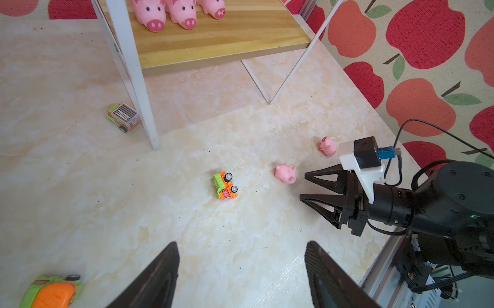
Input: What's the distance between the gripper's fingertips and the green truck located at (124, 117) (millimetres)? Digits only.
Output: 279
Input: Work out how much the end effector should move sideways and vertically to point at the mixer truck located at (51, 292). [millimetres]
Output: 198 to the left / 116 down
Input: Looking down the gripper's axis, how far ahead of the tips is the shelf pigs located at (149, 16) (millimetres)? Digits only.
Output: 159
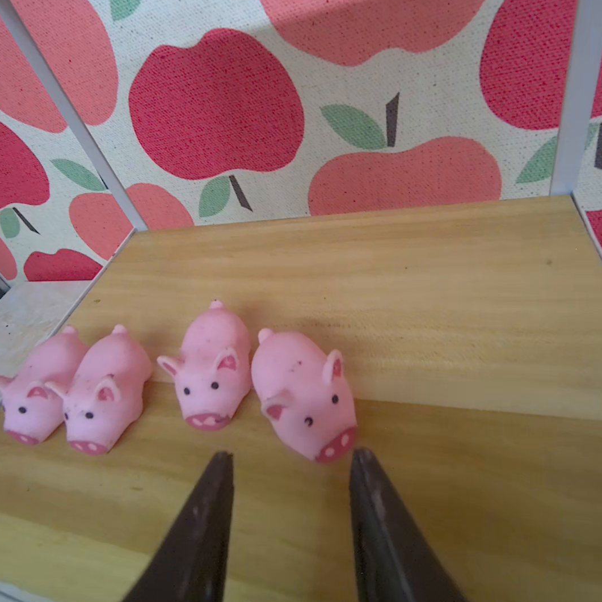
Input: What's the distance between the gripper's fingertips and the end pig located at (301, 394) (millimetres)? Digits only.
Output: 37
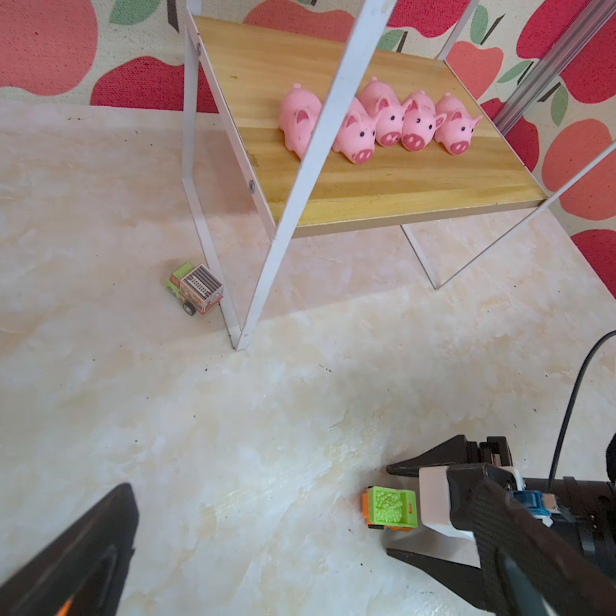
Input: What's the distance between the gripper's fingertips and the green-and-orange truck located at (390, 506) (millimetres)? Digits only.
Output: 228
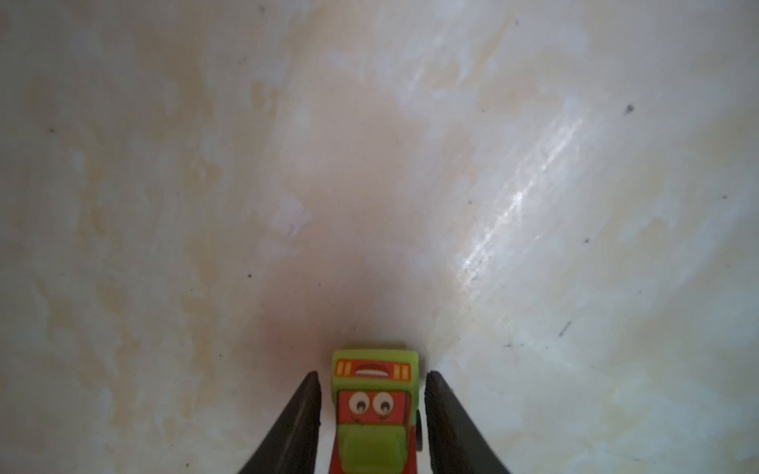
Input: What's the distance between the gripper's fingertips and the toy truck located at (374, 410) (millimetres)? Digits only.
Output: 15
